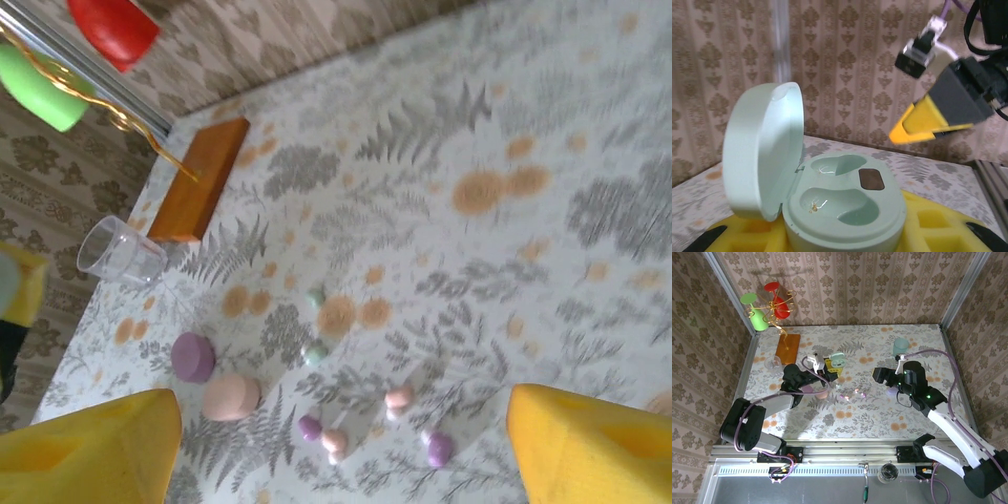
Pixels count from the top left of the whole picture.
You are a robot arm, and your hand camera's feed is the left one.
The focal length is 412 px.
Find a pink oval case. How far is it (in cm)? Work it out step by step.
Pixel: (231, 397)
Opposite edges: (204, 397), (261, 397)
Span in pixels = 261 - 204 = 57 px
Real span ~ 5.7 cm
Depth = focal length * real span / span in pixels = 412 * 5.7 / 57 = 41.2 cm
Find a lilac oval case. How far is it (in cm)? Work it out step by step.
Pixel: (193, 357)
Opposite edges: (188, 381), (197, 334)
Span in pixels = sqrt((197 - 188)**2 + (381 - 334)**2) = 48 px
Real span ~ 5.0 cm
Depth = focal length * real span / span in pixels = 412 * 5.0 / 48 = 42.9 cm
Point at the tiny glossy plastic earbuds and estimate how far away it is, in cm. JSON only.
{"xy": [396, 397], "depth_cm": 31.0}
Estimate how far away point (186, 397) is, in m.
0.453
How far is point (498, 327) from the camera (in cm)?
30.7
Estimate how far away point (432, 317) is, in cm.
34.0
